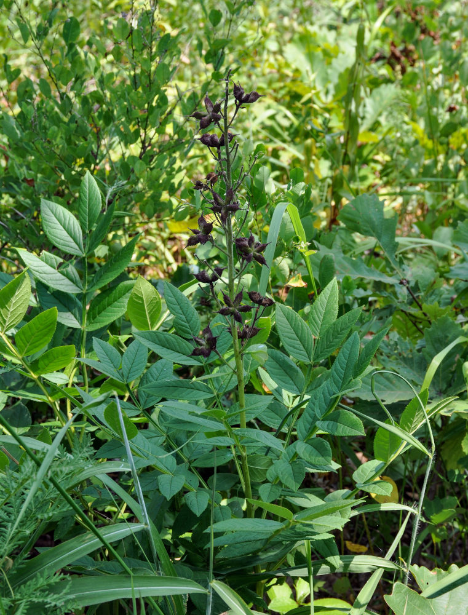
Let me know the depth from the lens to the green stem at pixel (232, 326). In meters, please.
0.890 m.
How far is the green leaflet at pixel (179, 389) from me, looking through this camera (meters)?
0.925 m.
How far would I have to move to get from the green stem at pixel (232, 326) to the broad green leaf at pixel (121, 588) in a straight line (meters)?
0.275 m.
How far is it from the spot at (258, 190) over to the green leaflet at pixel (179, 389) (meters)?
0.347 m.
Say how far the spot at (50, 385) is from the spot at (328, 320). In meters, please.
0.333 m.
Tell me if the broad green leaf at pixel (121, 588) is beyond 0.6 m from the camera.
Yes.
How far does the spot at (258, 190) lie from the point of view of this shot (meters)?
1.156 m.
